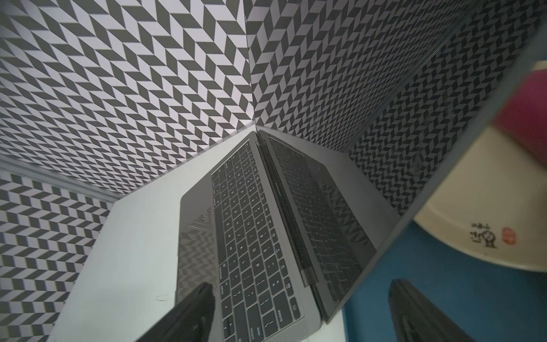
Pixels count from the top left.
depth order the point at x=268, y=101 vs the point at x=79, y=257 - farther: the point at x=79, y=257
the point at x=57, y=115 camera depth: 40.4 centimetres
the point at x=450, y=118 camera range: 56.7 centimetres
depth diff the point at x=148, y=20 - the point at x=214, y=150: -15.9 centimetres
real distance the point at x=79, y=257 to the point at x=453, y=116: 122.3 centimetres
